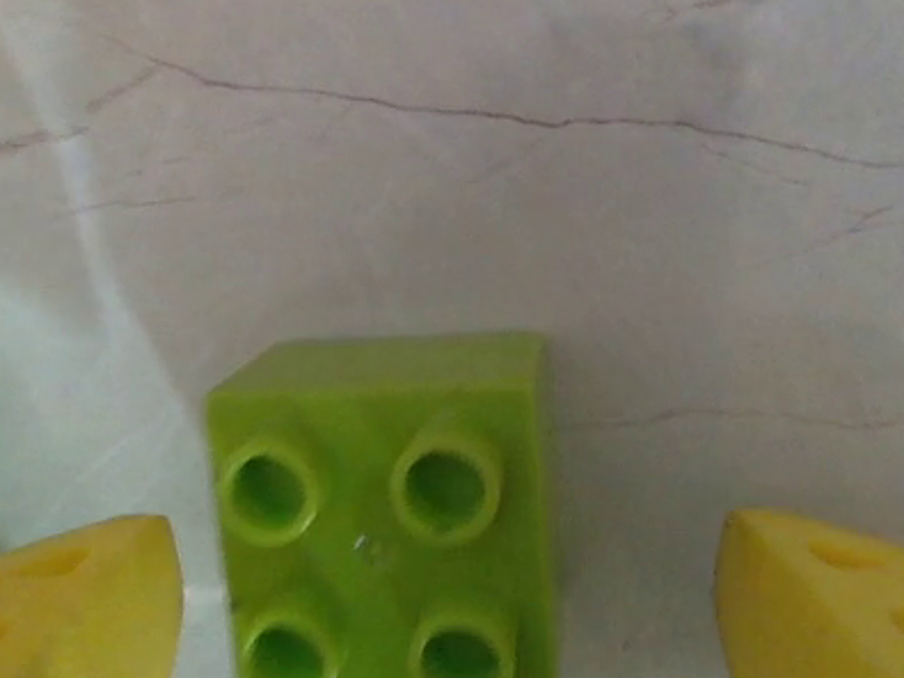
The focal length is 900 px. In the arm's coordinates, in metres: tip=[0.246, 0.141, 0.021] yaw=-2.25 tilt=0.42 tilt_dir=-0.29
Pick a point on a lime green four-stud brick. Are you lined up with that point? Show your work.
Lime green four-stud brick: at (385, 550)
Spot straight below the gripper: (445, 560)
Offset right in the picture ~ -0.004 m
Offset up in the picture ~ 0.006 m
Picture right, in the arm's axes = (cos(yaw), sin(yaw)) = (cos(-2.25), sin(-2.25)) = (-0.628, -0.778)
Picture up, in the arm's axes = (-sin(yaw), cos(yaw)) = (0.778, -0.628)
Move = offset right * picture right + offset up * picture up = -0.004 * (-0.628, -0.778) + 0.006 * (0.778, -0.628) = (0.007, -0.001) m
Target = tip + move = (0.246, 0.141) + (0.007, -0.001) = (0.253, 0.140) m
Distance to move = sqrt(0.007**2 + (-0.001)**2) = 0.007 m
Lined up (within 0.02 m)? 0.007 < 0.02, so yes
